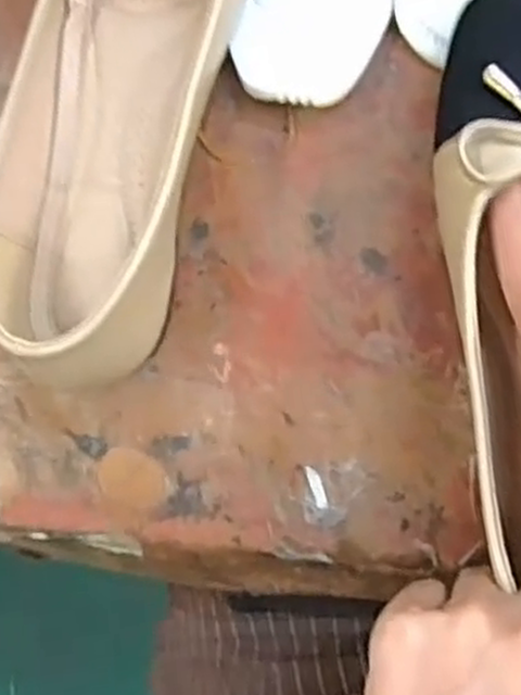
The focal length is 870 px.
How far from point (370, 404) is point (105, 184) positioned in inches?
5.32

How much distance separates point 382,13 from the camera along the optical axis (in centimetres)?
32.4

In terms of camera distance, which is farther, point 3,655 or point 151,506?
point 3,655

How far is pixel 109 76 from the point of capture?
33.5 cm

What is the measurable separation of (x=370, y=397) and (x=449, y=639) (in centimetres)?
10.6

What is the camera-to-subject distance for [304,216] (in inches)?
13.33

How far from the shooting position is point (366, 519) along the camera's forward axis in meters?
0.34

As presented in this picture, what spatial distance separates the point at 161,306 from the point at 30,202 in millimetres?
69

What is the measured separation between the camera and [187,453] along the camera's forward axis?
0.35m

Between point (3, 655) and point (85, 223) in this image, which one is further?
point (3, 655)

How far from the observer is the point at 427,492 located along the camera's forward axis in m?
0.34

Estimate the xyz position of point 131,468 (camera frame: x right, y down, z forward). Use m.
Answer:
(-0.052, 0.049, 0.354)

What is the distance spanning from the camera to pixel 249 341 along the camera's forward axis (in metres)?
0.35

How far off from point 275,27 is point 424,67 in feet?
0.20

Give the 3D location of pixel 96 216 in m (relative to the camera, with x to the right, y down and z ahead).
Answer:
(-0.065, -0.051, 0.336)

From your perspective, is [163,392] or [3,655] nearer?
[163,392]

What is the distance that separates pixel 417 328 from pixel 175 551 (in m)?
0.13

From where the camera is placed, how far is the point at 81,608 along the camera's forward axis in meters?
1.49

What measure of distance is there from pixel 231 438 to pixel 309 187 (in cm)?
10.4

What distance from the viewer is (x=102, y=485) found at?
0.35m

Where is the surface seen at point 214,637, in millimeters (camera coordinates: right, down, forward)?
(-23, 140, 434)
